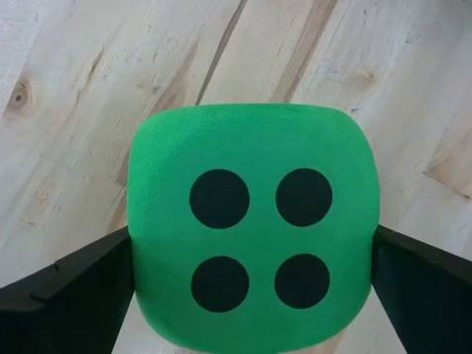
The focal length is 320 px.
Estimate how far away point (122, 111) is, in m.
0.163
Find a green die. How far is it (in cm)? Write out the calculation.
Location: (254, 190)
Opposite edges: (129, 228), (375, 228)
Apparent span = 375 - 129 = 246 px
Physical span ≈ 7.2 cm
Distance from the camera = focal length × physical span / apparent span = 320 × 7.2 / 246 = 9.4 cm
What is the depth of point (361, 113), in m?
0.174
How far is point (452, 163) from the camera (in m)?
0.180
